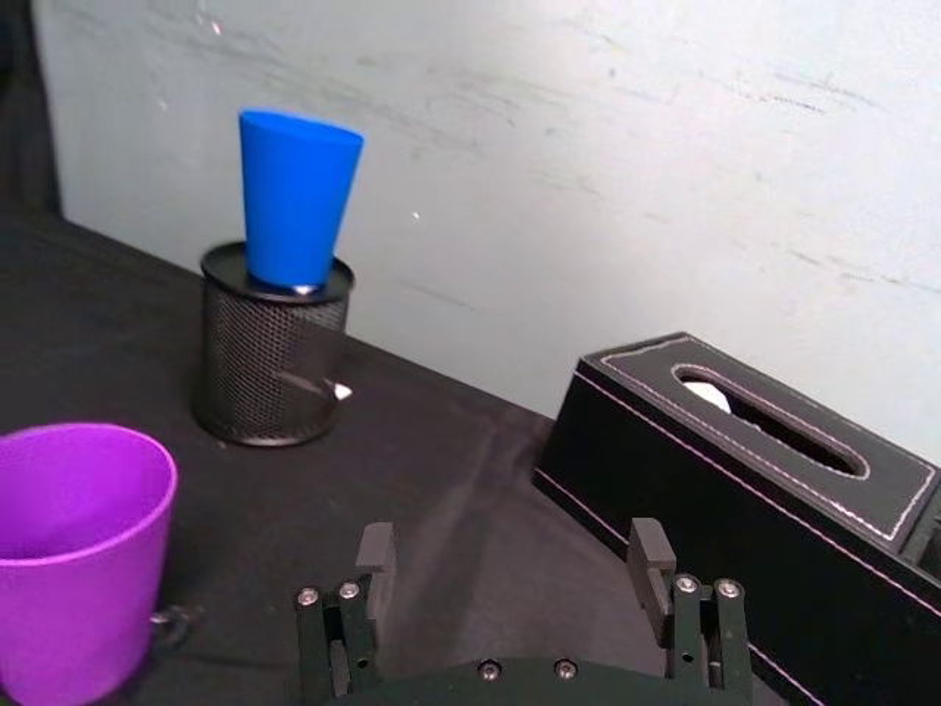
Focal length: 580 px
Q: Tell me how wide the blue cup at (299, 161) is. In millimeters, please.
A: That'd be about 50 mm.
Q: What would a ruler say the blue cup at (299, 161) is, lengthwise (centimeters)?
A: I'd put the blue cup at (299, 161) at 9.6 cm.
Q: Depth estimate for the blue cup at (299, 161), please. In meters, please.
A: Roughly 0.278 m from the viewpoint.
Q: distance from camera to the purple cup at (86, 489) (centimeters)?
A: Maybe 21.1 cm.
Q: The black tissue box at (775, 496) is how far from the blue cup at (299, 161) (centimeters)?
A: Straight line: 27.3 cm.
